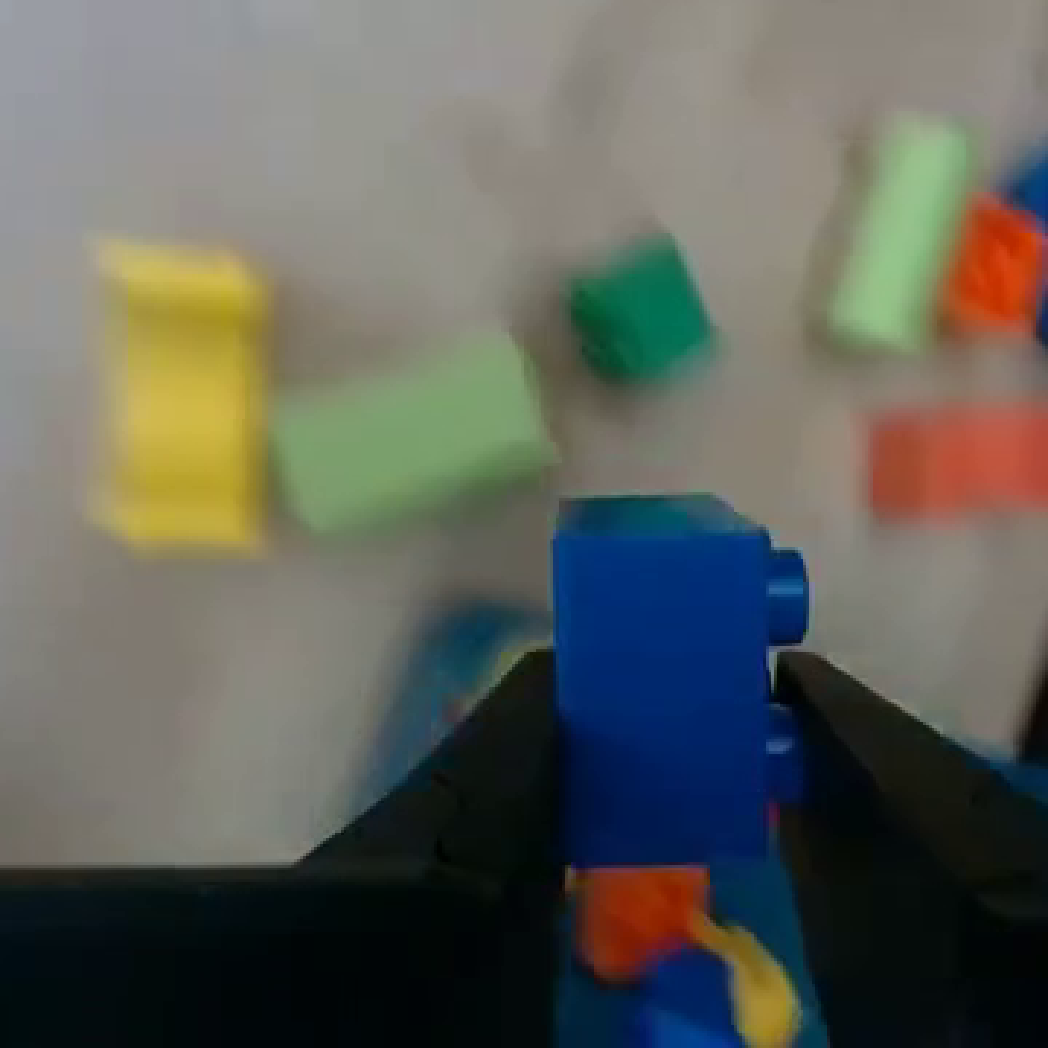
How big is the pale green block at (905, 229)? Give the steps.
True size: about 6.2 cm
Edges: (874, 346), (934, 121)
Size in the image = sqrt((934 - 874)^2 + (346 - 121)^2) = 233 px
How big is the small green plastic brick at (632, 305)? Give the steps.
True size: about 3.1 cm
Edges: (612, 260), (665, 376)
Size in the image = sqrt((665 - 612)^2 + (376 - 260)^2) = 128 px
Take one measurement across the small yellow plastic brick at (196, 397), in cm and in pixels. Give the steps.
True size: about 3.2 cm
Edges: (109, 395), (266, 399)
Size in the image = sqrt((266 - 109)^2 + (399 - 395)^2) = 157 px
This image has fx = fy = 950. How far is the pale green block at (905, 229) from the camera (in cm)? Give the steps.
Depth = focal length * true size / size in the image = 950 * 6.2 / 233 = 25.3 cm
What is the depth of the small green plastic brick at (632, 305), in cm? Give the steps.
Depth = focal length * true size / size in the image = 950 * 3.1 / 128 = 23.0 cm
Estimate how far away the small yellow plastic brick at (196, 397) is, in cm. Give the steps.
Depth = focal length * true size / size in the image = 950 * 3.2 / 157 = 19.4 cm
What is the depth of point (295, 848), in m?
0.251
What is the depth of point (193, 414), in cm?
20.5
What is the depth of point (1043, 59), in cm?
29.0
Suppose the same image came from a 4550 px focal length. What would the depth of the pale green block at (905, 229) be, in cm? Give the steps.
Depth = focal length * true size / size in the image = 4550 * 6.2 / 233 = 121.1 cm
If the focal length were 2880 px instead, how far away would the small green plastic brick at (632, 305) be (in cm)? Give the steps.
Depth = focal length * true size / size in the image = 2880 * 3.1 / 128 = 69.8 cm
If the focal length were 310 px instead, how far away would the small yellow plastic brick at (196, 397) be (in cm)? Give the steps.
Depth = focal length * true size / size in the image = 310 * 3.2 / 157 = 6.3 cm
